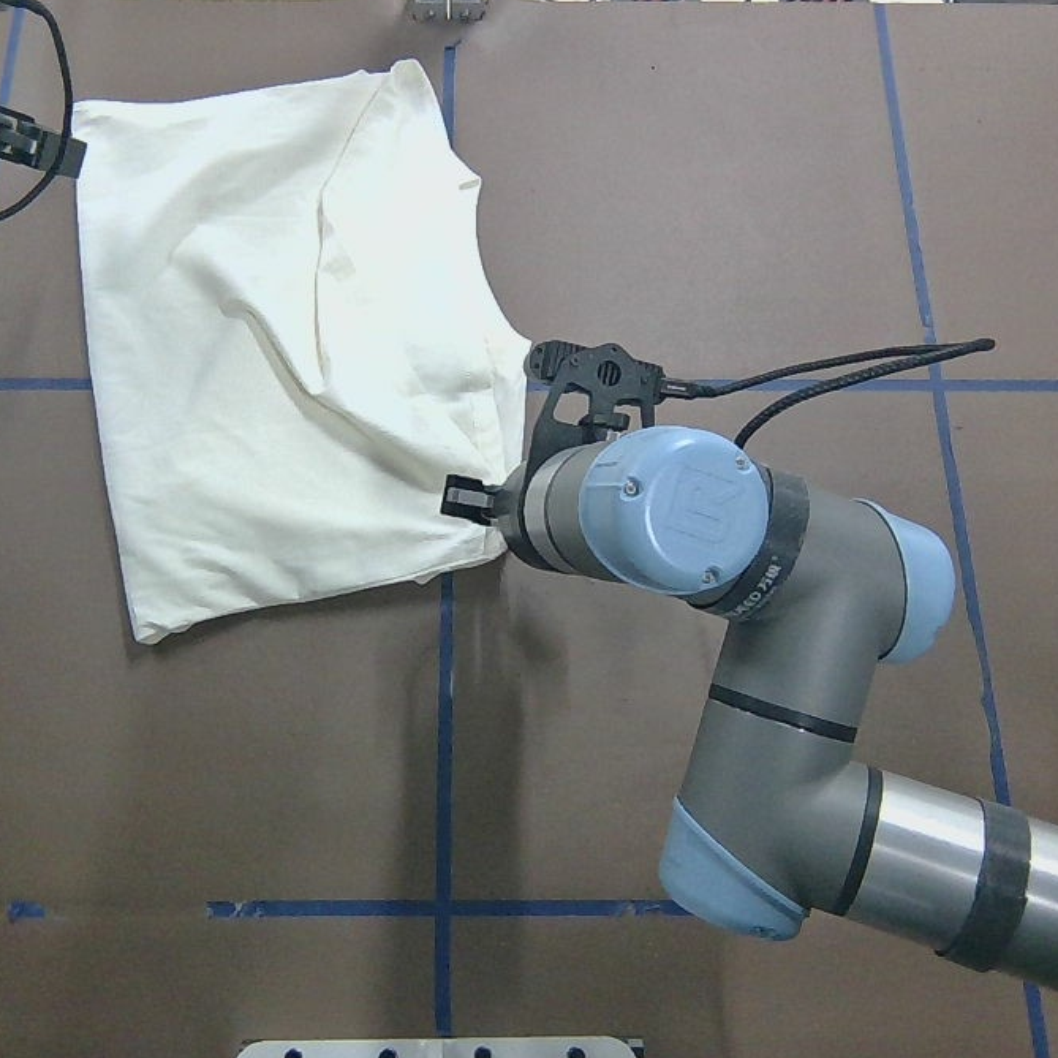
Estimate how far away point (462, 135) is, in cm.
98.2
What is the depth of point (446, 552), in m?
0.82
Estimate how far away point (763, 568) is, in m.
0.53
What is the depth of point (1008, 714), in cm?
80.4
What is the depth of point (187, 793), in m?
0.79
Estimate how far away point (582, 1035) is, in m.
0.72
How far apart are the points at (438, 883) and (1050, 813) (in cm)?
43.7
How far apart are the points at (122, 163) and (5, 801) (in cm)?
53.1
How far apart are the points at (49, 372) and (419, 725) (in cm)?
41.8
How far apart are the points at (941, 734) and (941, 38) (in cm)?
65.1
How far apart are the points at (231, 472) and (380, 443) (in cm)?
11.7
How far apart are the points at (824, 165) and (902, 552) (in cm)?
55.7
